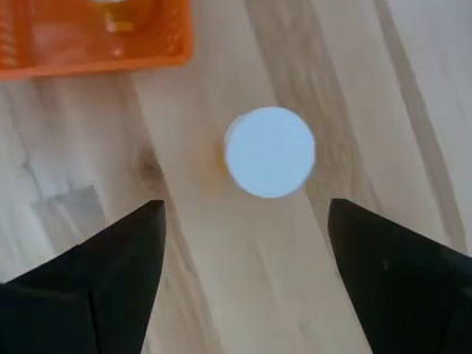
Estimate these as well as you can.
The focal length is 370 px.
To reach the orange basket at (28, 26), which way would the white cap at (269, 138) need to slide across the image, right or left? Return JSON. Answer: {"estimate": "left"}
To steer the gripper away from the orange basket at (28, 26), which vertical direction in the image is correct? Return JSON. Answer: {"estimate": "down"}
Assuming the white cap at (269, 138) stays put, should the orange basket at (28, 26) be carried down or up in the picture to reach it? Return JSON. Answer: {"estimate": "down"}
